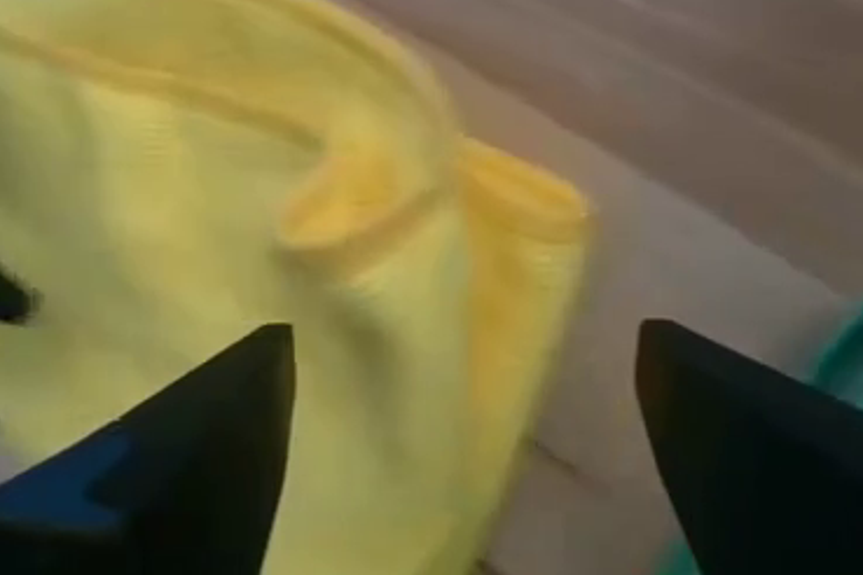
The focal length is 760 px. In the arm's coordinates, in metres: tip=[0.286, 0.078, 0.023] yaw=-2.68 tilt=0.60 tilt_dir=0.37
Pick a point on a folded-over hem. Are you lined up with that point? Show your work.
Folded-over hem: pixel (368, 185)
Going straight down, the gripper lands at: (549, 293)
Gap right in the image ≈ -0.032 m
Gap up in the image ≈ 0.016 m
Image right, in the arm's axes = (cos(yaw), sin(yaw)) = (cos(-2.68), sin(-2.68)) = (-0.895, -0.445)
Image up, in the arm's axes = (-sin(yaw), cos(yaw)) = (0.445, -0.895)
Move = gap right · image right + gap up · image up = -0.032 · (-0.895, -0.445) + 0.016 · (0.445, -0.895) = (0.036, 0.000) m
Target = tip + move = (0.286, 0.078) + (0.036, 0.000) = (0.322, 0.078) m
Distance to move = √(0.036² + 0.000²) = 0.036 m
Lined up (within 0.02 m)? 0.036 ≥ 0.02, so no
